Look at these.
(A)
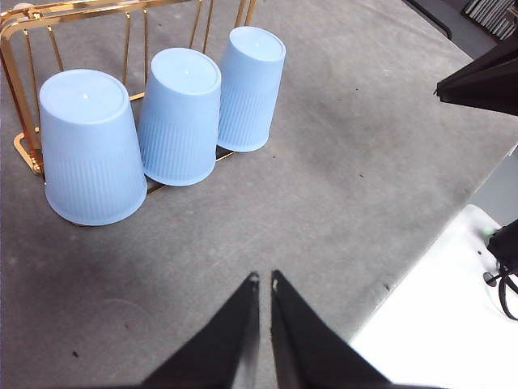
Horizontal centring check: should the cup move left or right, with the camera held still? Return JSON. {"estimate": "right"}
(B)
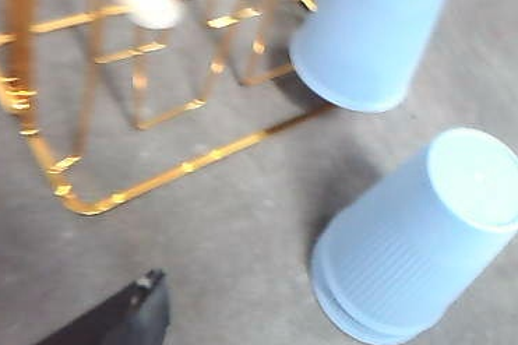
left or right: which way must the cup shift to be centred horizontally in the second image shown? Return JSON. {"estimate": "left"}
